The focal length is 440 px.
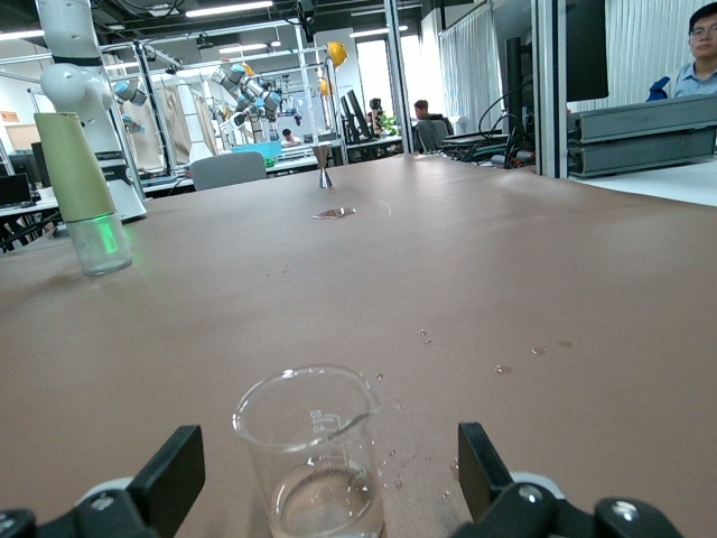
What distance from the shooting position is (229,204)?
1.213 meters

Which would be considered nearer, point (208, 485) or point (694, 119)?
point (208, 485)

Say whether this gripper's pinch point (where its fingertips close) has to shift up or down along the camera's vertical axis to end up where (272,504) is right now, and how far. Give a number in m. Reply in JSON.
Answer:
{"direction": "down", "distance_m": 0.042}

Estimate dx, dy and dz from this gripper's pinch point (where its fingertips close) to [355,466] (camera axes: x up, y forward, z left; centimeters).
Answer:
(-3.2, 3.9, -0.8)

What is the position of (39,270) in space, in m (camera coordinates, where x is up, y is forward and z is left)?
(0.000, 0.755, 0.565)

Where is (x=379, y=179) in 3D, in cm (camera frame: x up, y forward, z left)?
(25.3, 121.0, -5.0)

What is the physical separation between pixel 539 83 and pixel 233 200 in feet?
2.999

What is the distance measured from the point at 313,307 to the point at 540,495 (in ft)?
1.022

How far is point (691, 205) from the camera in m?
0.519

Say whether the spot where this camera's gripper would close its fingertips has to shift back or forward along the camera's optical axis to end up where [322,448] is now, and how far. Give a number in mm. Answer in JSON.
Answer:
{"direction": "forward", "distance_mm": 47}

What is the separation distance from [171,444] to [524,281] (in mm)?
324

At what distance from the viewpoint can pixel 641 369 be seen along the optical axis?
0.240 m

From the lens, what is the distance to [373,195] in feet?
3.161

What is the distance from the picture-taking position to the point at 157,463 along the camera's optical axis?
0.121 meters

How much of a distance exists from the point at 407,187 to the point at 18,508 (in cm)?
88.2

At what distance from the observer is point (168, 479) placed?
121 mm

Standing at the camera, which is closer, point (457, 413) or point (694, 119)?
point (457, 413)

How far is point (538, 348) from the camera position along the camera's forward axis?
0.277 meters

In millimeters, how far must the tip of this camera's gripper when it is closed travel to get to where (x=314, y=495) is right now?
47

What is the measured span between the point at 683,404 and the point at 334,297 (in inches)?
11.01

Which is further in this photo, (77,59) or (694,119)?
(77,59)

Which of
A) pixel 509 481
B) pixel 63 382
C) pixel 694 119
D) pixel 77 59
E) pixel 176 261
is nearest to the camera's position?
pixel 509 481

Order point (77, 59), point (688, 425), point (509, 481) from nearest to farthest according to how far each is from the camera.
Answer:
point (509, 481), point (688, 425), point (77, 59)

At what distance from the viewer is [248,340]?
35.5 centimetres

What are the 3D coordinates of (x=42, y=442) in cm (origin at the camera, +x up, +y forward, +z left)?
(-10.5, 26.3, 19.5)

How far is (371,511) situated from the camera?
17.7 centimetres

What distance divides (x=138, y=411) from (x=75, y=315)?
0.277 metres
